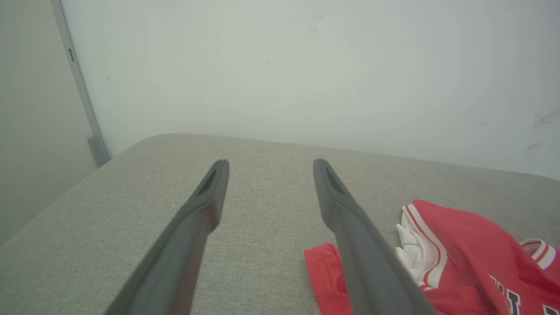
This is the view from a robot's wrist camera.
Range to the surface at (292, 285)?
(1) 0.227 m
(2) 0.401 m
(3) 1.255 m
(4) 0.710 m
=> 1
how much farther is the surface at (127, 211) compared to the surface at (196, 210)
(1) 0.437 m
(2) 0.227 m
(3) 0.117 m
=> 2
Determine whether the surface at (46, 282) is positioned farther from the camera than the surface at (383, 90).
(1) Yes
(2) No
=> 2
